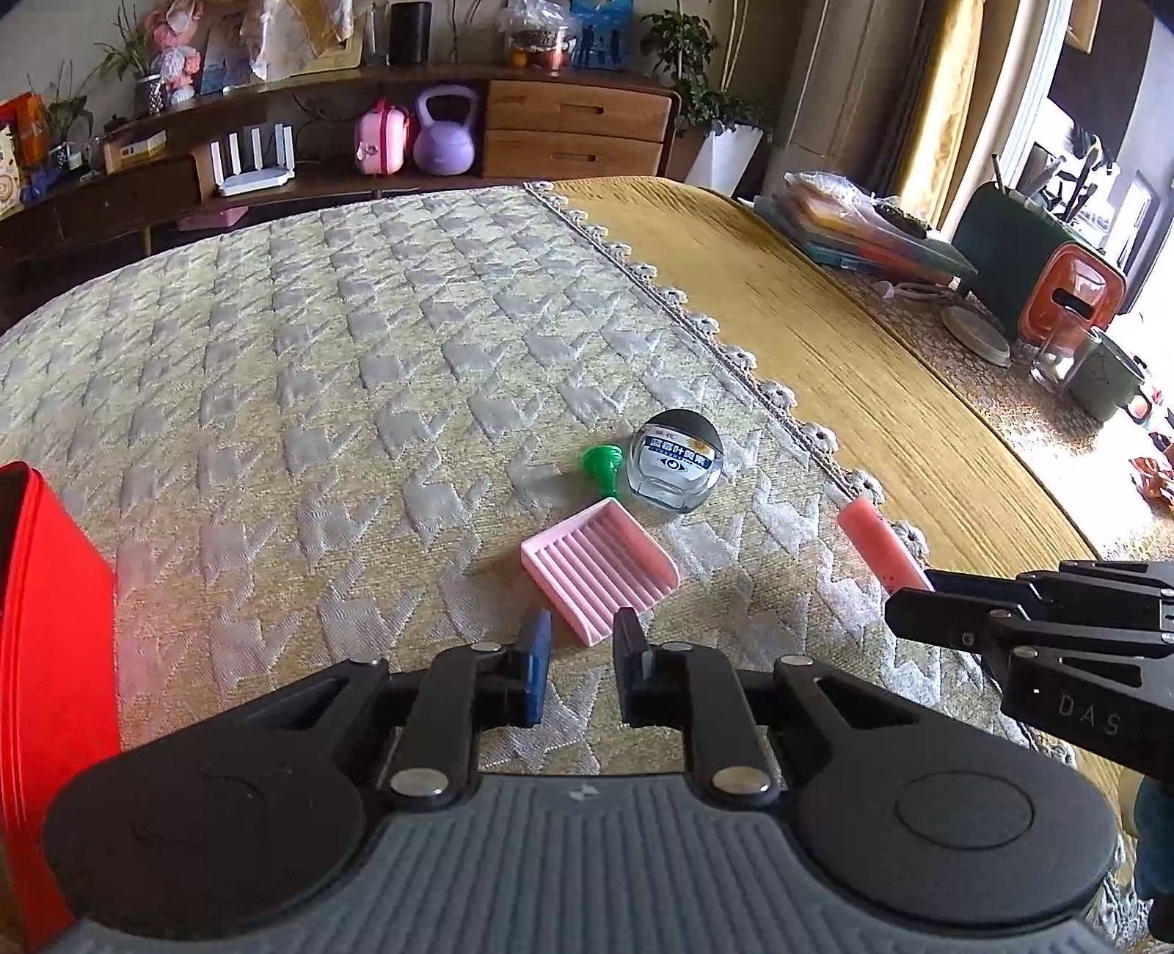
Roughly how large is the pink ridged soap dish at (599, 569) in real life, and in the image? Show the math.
Physical size ~ 3.9 cm
Edge pixels: (566, 519), (630, 607)
Size in the image = sqrt((630 - 566)**2 + (607 - 519)**2) = 109 px
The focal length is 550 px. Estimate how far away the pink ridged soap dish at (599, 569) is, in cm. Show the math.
Distance = focal length * physical size / size in the image = 550 * 3.9 / 109 = 19.7 cm
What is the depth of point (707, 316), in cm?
32.8
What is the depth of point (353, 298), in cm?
29.6
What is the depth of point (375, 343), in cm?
27.0
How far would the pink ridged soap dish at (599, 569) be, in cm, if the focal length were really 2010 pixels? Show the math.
Distance = focal length * physical size / size in the image = 2010 * 3.9 / 109 = 71.9 cm
